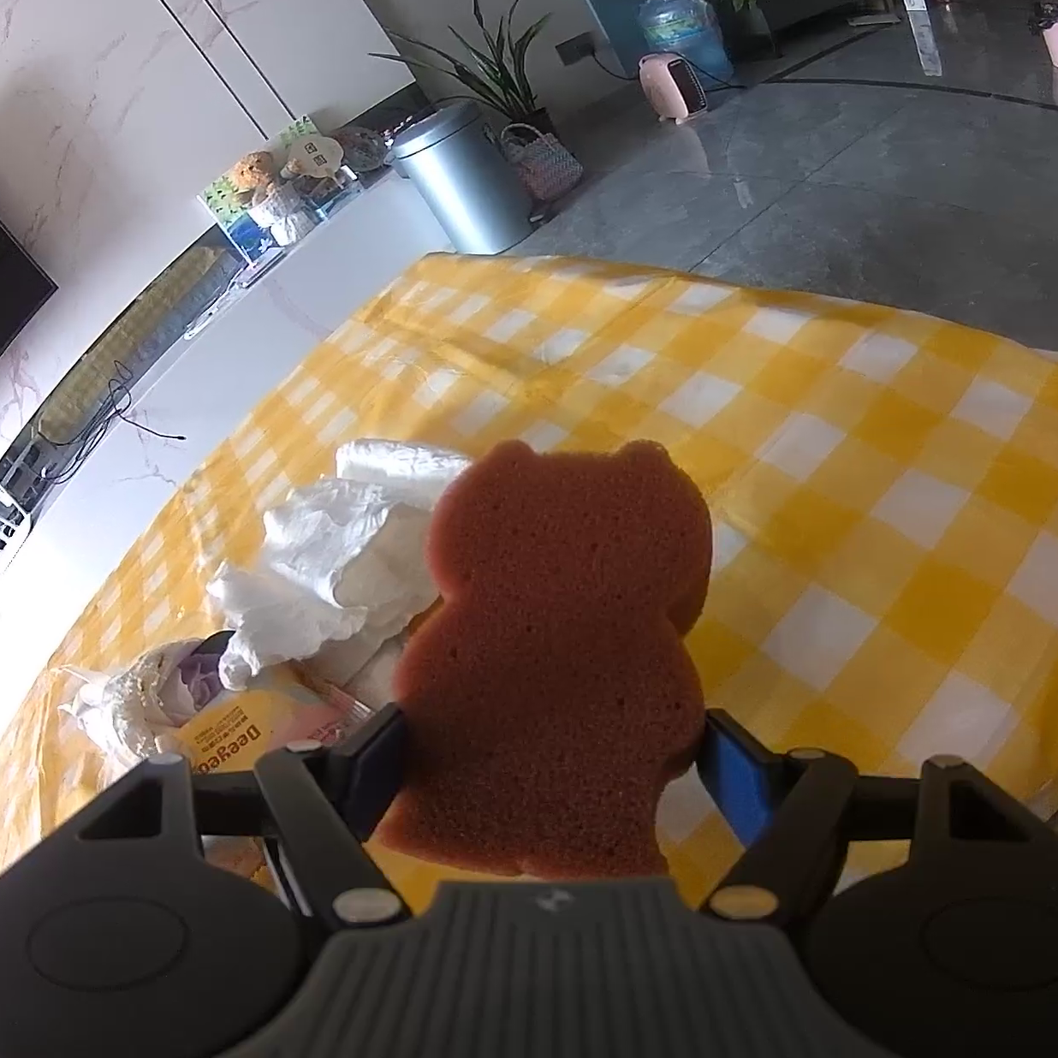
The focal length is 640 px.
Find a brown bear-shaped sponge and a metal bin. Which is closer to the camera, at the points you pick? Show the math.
Brown bear-shaped sponge: at (560, 659), depth: about 12.6 cm
Metal bin: at (466, 180), depth: about 133.9 cm
Compare the depths: 12.6 < 133.9
Answer: brown bear-shaped sponge
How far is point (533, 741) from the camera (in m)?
0.12
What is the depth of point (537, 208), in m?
1.51
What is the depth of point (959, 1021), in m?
0.04
